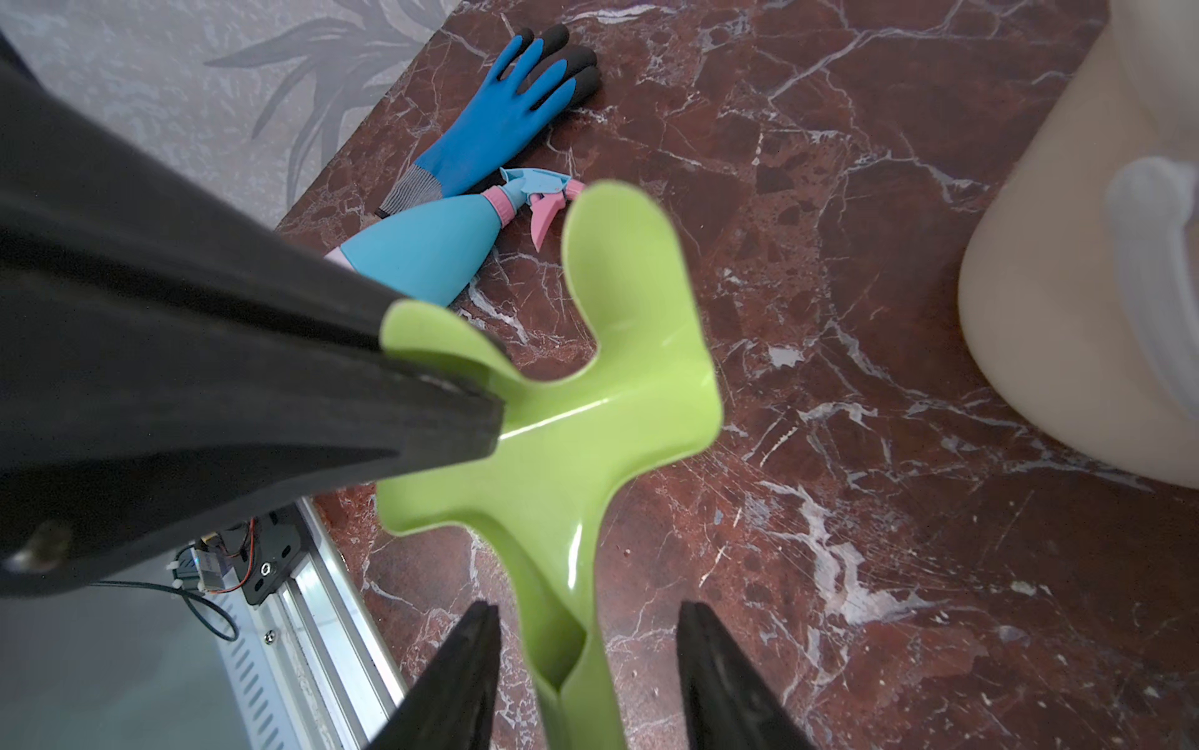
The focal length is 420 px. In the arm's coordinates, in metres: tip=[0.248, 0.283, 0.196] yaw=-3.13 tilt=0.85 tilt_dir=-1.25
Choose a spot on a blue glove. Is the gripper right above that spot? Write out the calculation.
Blue glove: pixel (551, 79)
Going straight down, the gripper lands at: (588, 618)
Gap right in the image ~ -0.092 m
Gap up in the image ~ 0.383 m
Image right, in the arm's axes = (cos(yaw), sin(yaw)) = (cos(-3.13), sin(-3.13)) = (-1.000, -0.012)
Image up, in the arm's axes = (-sin(yaw), cos(yaw)) = (0.012, -1.000)
Move = gap right * image right + gap up * image up = -0.092 * (-1.000, -0.012) + 0.383 * (0.012, -1.000) = (0.097, -0.382) m
New position = tip + move = (0.248, 0.283) + (0.097, -0.382) = (0.345, -0.099) m
Length of the move = sqrt(0.097**2 + (-0.382)**2) = 0.394 m
Lined up (within 0.02 m)? 0.394 >= 0.02, so no
